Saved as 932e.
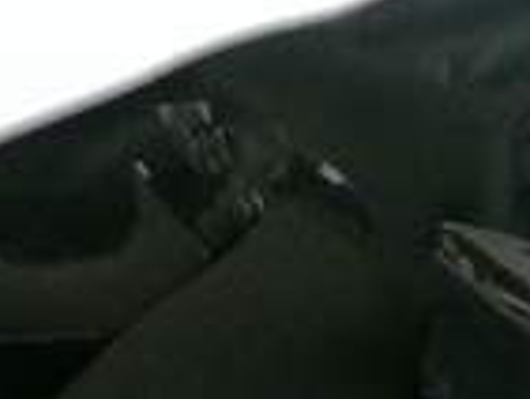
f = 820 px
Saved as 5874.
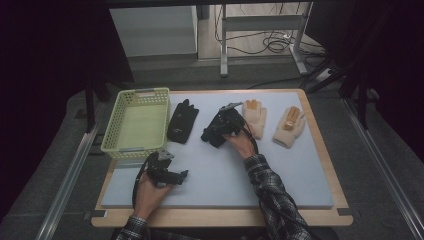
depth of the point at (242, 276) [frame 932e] 0.101 m
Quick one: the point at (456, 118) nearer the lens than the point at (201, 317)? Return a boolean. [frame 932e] false
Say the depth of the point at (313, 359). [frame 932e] 0.098 m
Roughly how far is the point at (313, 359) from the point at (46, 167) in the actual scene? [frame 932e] 0.045 m
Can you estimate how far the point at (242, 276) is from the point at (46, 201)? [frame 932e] 0.029 m
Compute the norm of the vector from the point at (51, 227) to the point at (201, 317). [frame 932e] 0.025 m
